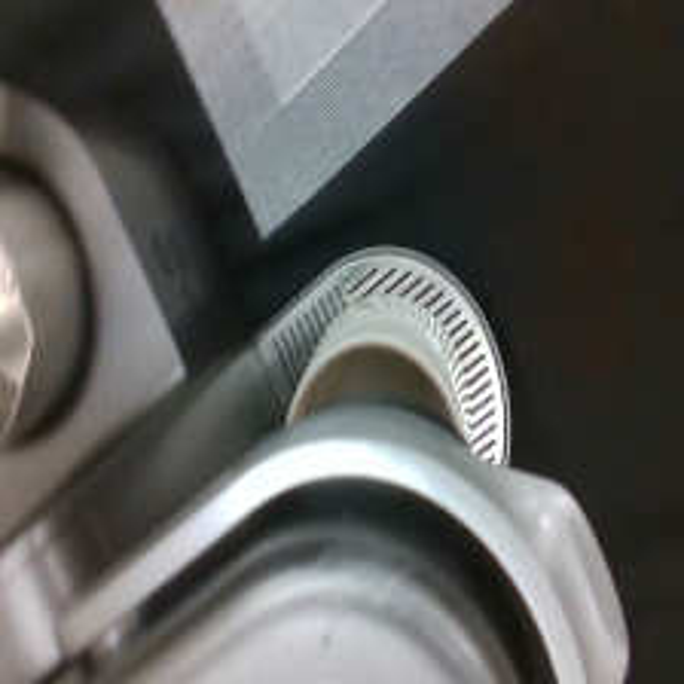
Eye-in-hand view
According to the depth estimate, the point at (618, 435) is 47.1 cm from the camera.
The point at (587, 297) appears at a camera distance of 46.4 cm.
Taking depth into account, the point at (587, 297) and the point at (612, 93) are 8.2 cm apart.
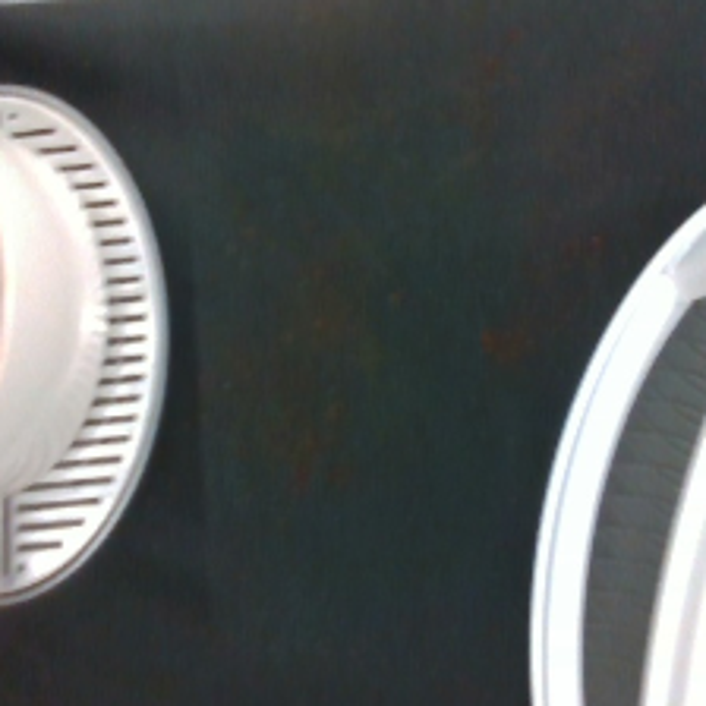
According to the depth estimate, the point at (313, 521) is 35.8 cm from the camera.
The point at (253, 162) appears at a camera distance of 36.3 cm.
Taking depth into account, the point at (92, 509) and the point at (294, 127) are 14.5 cm apart.
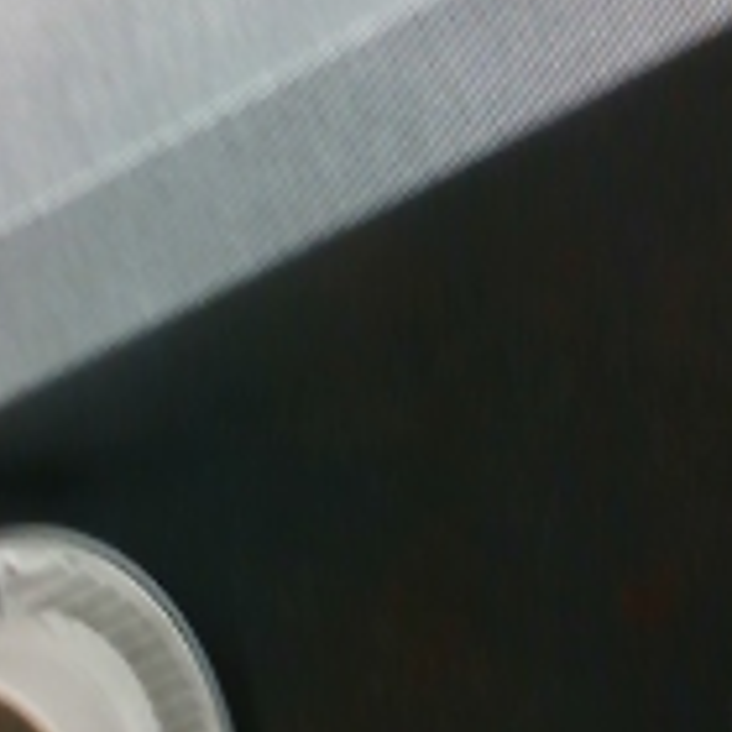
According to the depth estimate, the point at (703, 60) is 47.2 cm from the camera.
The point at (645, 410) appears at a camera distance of 46.9 cm.
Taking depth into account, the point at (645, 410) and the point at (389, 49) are 12.7 cm apart.
